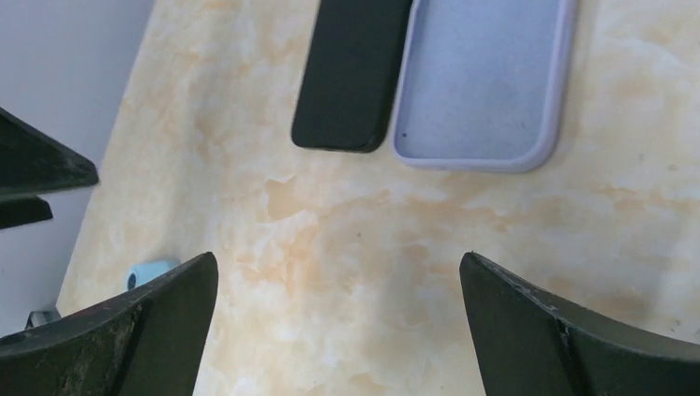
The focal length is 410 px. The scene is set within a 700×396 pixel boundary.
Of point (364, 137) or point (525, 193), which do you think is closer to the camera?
point (525, 193)

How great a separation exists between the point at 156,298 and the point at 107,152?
0.444m

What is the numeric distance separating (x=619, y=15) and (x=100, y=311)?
203 millimetres

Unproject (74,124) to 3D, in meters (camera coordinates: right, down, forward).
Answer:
(-0.337, -0.090, 0.493)

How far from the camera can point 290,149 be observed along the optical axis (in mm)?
268

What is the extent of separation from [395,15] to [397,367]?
0.181 metres

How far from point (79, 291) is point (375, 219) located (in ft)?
1.320

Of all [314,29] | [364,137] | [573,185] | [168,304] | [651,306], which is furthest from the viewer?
[314,29]

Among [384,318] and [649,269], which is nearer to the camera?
[649,269]

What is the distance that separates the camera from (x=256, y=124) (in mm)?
296

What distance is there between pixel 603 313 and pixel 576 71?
0.315 feet

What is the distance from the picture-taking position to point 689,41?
0.144 metres

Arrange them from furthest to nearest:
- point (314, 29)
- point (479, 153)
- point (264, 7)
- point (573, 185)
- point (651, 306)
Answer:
point (264, 7), point (314, 29), point (479, 153), point (573, 185), point (651, 306)

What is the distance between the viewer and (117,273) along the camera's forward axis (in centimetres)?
39.2

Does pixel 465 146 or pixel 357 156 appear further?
pixel 357 156

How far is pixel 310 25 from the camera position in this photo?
0.280 meters

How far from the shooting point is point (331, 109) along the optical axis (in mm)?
240

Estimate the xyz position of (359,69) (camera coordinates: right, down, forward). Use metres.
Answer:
(0.005, -0.073, 0.231)

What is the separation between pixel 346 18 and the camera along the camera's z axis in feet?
0.806

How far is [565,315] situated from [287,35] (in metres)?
0.268

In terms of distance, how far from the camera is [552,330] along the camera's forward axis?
85 millimetres

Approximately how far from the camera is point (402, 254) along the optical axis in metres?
0.200

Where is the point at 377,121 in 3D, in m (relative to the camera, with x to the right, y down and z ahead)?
(0.014, -0.041, 0.217)
